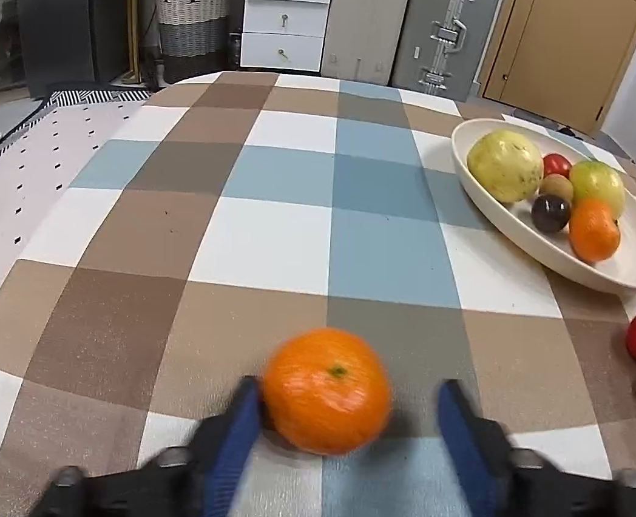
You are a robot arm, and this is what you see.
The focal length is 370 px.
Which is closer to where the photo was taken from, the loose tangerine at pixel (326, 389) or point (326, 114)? the loose tangerine at pixel (326, 389)
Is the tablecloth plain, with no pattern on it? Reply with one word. No
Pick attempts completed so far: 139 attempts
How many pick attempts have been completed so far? 139 attempts
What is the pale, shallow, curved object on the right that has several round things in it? It is a dish holding fruit.
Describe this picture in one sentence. A gripper reaches toward an orange citrus fruit on a checked tablecloth, with a dish of assorted fruit to the right and furniture in the background.
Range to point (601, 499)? 2.0 inches
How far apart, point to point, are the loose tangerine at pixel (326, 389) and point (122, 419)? 3.8 inches
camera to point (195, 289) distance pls 7.6 inches
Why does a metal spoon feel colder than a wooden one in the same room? Metal conducts heat away from your hand faster than wood does.
